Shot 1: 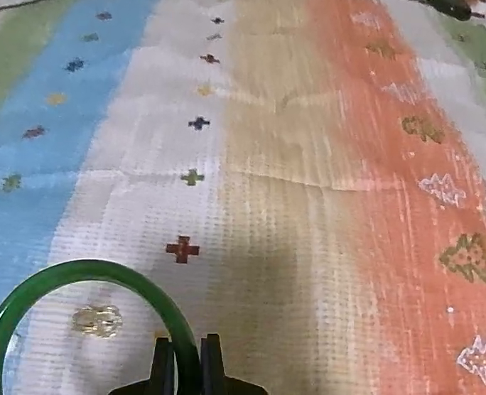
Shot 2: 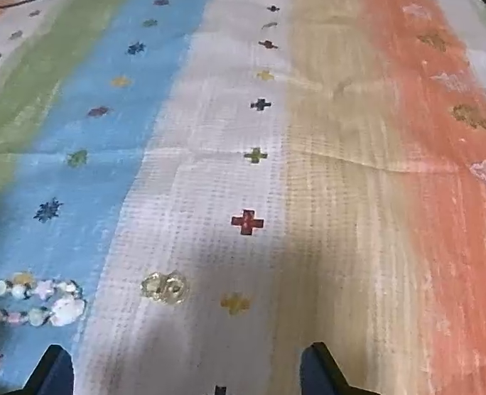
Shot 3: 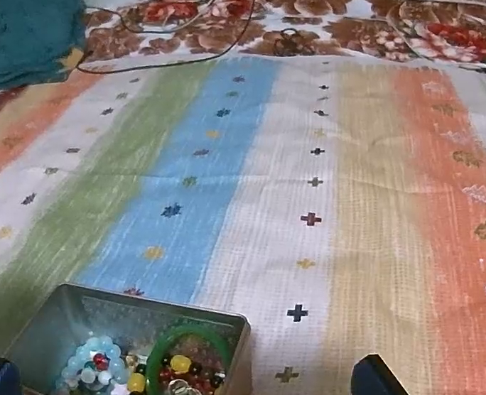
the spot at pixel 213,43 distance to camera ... 0.895 metres
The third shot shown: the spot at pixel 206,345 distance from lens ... 0.275 metres
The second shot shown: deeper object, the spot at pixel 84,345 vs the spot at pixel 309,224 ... the spot at pixel 309,224
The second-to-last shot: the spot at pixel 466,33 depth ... 0.473 metres
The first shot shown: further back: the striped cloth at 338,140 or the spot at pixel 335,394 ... the striped cloth at 338,140
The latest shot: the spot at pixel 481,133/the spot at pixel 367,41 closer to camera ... the spot at pixel 481,133
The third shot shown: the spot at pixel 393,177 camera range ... 0.467 metres
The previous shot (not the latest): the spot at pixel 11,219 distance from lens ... 0.291 metres
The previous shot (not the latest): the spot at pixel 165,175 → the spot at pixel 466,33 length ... 0.423 metres
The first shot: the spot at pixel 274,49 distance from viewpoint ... 0.444 metres
